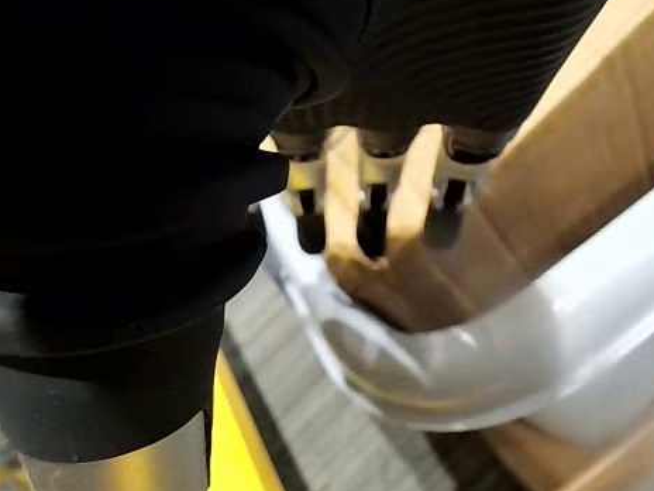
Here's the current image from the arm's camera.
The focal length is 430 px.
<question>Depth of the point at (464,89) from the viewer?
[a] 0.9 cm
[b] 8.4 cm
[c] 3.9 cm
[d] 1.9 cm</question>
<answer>b</answer>
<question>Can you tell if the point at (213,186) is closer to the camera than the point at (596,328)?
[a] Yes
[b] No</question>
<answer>a</answer>
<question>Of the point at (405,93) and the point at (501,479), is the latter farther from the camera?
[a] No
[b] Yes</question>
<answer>b</answer>
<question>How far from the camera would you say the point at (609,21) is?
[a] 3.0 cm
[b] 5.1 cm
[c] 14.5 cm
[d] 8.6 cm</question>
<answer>c</answer>
